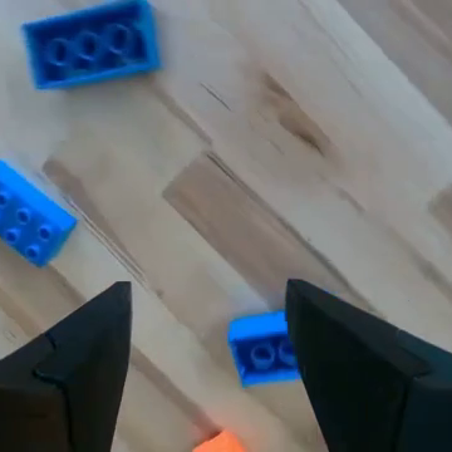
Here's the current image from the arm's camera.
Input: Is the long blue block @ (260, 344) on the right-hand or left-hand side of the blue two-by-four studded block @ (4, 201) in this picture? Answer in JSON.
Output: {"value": "right"}
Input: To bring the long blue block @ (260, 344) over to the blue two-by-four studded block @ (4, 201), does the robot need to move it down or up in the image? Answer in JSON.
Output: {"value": "up"}
